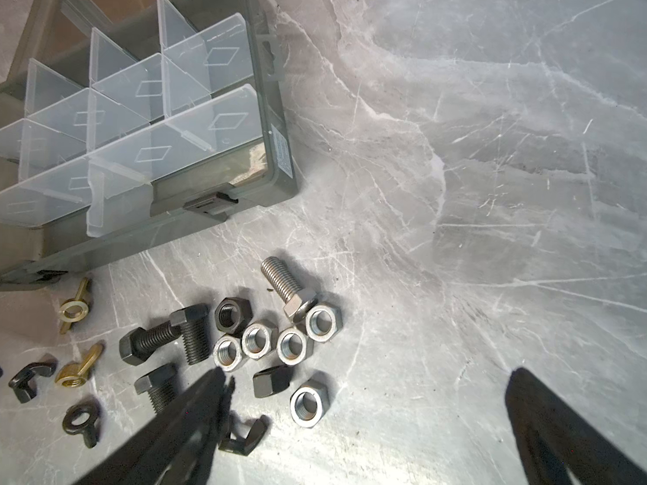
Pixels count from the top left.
Figure out whether the silver nut at column 259, row 339 lies left or right of the hand.
left
How far should I advance the hand so its fingertips are level with the silver nut at column 259, row 339?
approximately 3.9 inches
left or right of the gripper, the brass wing nut at column 74, row 374?
left
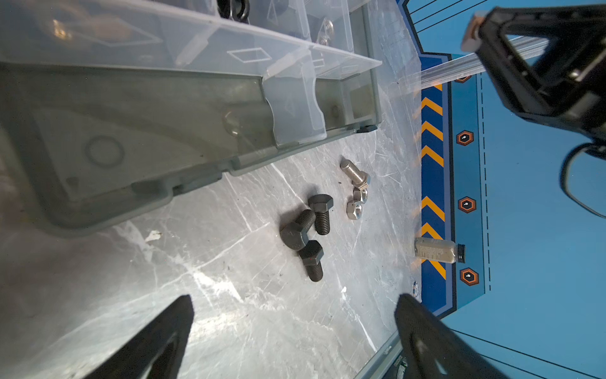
Figure out whether the black bolt at column 320, row 201 lies left or right of the hand.
right
How far should I advance the hand so its fingertips are level with the black bolt at column 320, row 201?
approximately 5.3 inches
